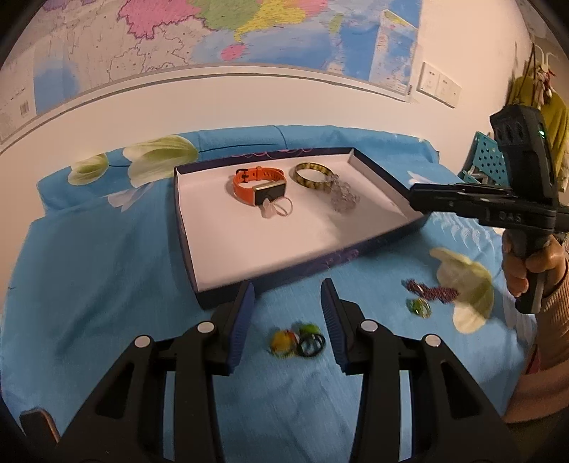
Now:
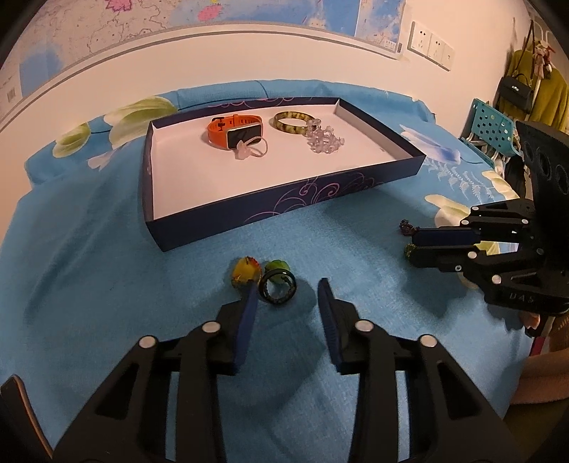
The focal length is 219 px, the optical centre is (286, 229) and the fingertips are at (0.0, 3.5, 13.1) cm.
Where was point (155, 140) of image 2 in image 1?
[179, 186]
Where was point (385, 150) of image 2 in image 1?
[395, 204]
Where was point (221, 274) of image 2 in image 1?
[260, 340]
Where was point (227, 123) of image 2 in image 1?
[250, 175]
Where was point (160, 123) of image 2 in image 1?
[184, 169]
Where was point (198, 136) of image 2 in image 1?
[222, 185]
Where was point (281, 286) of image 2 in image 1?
[312, 343]
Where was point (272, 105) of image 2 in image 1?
[292, 155]
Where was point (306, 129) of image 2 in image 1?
[325, 184]
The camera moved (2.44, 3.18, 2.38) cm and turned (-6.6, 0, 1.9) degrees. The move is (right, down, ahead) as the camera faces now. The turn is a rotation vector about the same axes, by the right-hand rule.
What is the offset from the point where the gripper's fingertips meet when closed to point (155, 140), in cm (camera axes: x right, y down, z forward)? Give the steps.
In image 1: (179, 186)
Lens distortion: too large to triangulate
Depth ≈ 21.8 cm
Right of the camera ≈ -16.1 cm
Down from the camera ≈ -11.0 cm
From the fingertips = (right, down, depth) − fingertips = (-16.1, -11.0, 21.8) − (0.0, 3.5, 13.1) = (-16.1, -14.5, 8.7) cm
Between the fingers? no
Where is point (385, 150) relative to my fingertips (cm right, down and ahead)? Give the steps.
In image 1: (395, 204)
Lens distortion: too large to triangulate
Depth ≈ 27.1 cm
Right of the camera ≈ 13.9 cm
Down from the camera ≈ -11.2 cm
From the fingertips = (right, down, depth) − fingertips = (13.9, -11.2, 27.1) − (0.0, 3.5, 13.1) = (13.9, -14.7, 14.0) cm
Between the fingers? no
